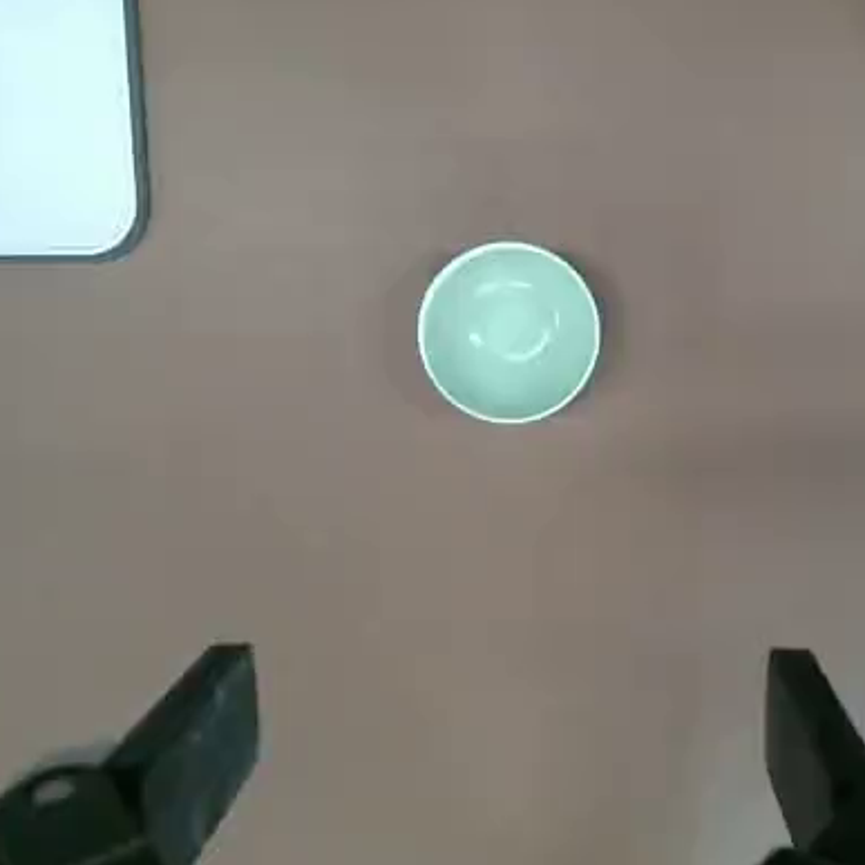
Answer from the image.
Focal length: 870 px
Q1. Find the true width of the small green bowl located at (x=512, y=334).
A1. Maybe 12 cm.

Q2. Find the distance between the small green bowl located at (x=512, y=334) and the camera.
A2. Around 62 cm.

